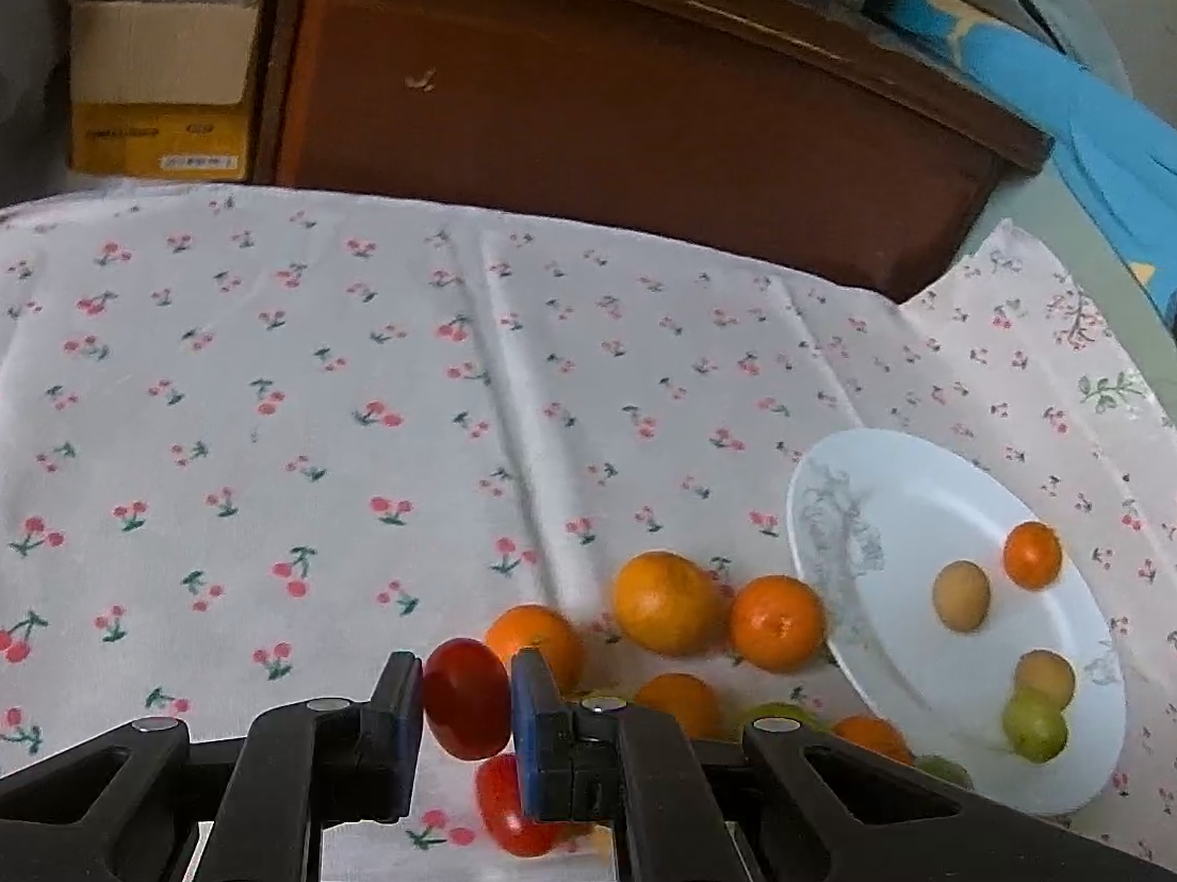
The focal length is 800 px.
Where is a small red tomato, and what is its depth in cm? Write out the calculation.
Pixel: (463, 691)
Endpoints: (466, 638), (466, 760)
Span in the image = 760 - 638 = 122 px
Actual span: about 2.4 cm
Depth = focal length * actual span / span in the image = 800 * 2.4 / 122 = 15.7 cm
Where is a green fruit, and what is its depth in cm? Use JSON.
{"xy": [1037, 735], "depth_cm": 24.2}
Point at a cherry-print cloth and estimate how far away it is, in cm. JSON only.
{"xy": [185, 456], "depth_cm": 26.1}
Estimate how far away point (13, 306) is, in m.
0.286
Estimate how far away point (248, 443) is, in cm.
27.3
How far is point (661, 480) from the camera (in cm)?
31.5
